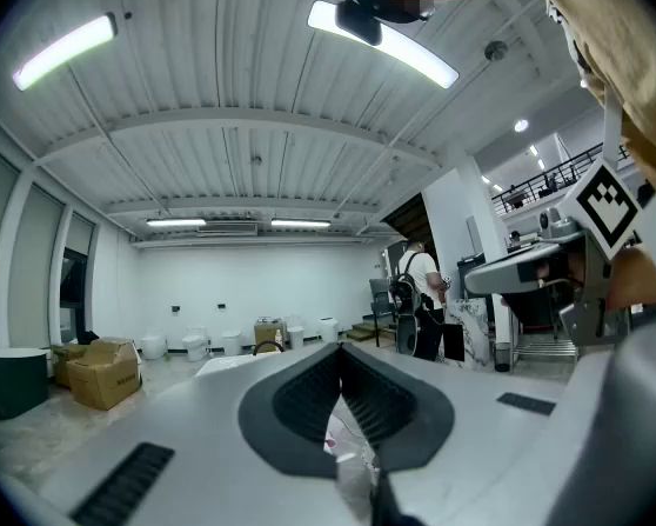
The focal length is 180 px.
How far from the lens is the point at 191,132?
1.410 m

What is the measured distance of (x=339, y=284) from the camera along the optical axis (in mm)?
4760

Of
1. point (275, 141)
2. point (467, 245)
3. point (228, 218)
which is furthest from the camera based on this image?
point (228, 218)

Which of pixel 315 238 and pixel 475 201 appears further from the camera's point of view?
pixel 315 238

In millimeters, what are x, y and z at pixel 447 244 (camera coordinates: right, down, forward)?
(1965, -305, 2566)

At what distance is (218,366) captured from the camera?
141.9 centimetres

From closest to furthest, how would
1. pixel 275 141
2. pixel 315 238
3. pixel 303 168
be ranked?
pixel 275 141 < pixel 303 168 < pixel 315 238

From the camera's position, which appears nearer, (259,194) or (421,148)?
(421,148)

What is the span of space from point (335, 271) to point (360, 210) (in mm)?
1894

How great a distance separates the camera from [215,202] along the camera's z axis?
2644mm

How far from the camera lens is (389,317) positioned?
14.949ft

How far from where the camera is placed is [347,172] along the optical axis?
2.537m

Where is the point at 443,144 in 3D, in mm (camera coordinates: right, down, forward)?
(1626, -1691, 1931)

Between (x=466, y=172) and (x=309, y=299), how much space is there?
4056 mm

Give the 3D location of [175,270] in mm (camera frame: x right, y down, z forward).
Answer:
(-3590, 185, 3505)

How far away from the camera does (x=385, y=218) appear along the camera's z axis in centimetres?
396.3

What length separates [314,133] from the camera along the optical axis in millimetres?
1567

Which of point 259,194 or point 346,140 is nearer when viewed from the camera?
point 346,140

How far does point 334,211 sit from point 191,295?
3726 mm

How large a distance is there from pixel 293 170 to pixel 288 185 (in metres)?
0.382

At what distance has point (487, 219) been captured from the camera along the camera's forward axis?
1.598 metres

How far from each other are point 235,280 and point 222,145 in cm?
300.9

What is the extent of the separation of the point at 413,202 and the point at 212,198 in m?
3.766
